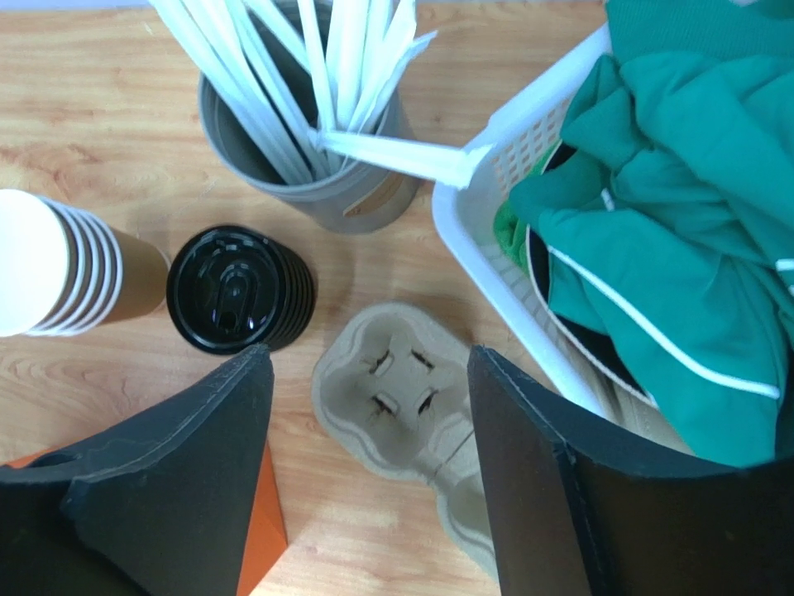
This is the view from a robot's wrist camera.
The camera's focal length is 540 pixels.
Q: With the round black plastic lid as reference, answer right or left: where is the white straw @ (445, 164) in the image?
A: Right
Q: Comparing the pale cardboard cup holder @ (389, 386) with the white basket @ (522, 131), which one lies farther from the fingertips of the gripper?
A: The pale cardboard cup holder
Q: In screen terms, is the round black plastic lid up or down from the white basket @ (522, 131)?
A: Down
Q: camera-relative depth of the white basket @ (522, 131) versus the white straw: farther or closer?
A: Farther
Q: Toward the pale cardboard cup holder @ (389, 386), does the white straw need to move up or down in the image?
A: Down
